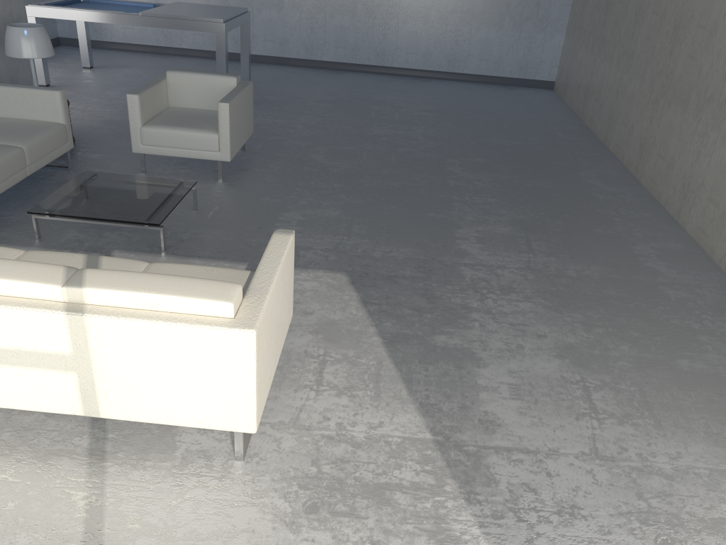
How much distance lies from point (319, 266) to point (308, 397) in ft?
3.88

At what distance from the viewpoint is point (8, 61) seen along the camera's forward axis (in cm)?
518

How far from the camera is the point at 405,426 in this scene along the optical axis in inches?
100

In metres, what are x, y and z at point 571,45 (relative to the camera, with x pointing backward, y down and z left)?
(-8.15, -2.94, -2.70)

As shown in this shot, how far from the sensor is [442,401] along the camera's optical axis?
270 cm

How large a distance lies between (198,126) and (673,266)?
3.45 meters

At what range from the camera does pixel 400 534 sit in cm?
208

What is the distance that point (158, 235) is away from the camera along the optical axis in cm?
389

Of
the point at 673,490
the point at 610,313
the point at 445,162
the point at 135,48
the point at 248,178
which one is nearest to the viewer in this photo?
the point at 673,490

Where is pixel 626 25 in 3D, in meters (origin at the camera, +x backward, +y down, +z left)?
(-6.23, -2.45, -2.61)

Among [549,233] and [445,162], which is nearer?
[549,233]

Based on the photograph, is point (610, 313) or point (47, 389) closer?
point (47, 389)

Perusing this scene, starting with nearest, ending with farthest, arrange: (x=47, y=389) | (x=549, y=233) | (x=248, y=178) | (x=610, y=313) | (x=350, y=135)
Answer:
(x=47, y=389) → (x=610, y=313) → (x=549, y=233) → (x=248, y=178) → (x=350, y=135)

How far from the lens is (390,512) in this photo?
2158mm

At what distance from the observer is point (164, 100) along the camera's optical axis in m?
5.04

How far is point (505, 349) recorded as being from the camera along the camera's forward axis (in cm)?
308

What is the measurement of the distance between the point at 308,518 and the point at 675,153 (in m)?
4.20

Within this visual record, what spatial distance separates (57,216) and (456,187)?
9.54ft

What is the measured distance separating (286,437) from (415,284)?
142 centimetres

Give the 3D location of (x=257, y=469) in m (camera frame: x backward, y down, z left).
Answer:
(-2.29, 0.72, 0.39)

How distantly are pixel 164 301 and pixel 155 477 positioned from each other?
0.65m

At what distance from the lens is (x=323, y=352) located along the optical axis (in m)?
2.95

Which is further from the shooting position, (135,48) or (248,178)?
(135,48)
